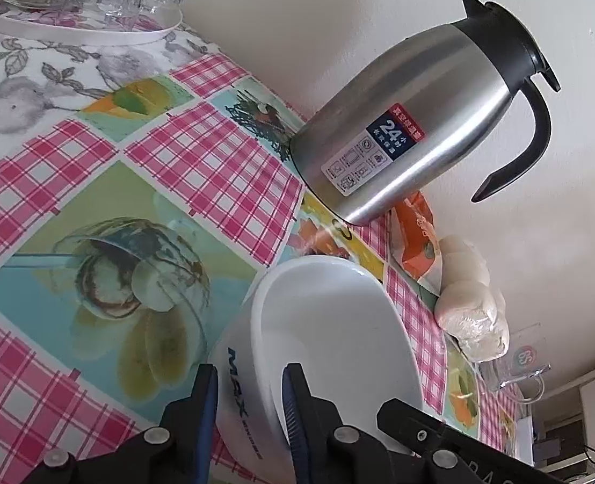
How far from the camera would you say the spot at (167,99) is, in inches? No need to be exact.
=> 9 in
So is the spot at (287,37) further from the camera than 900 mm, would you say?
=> no
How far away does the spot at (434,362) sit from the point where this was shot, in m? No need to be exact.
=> 0.32 m
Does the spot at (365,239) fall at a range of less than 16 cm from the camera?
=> no
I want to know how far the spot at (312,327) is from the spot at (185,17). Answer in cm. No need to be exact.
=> 43 cm
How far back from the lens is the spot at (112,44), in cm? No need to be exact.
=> 23 cm
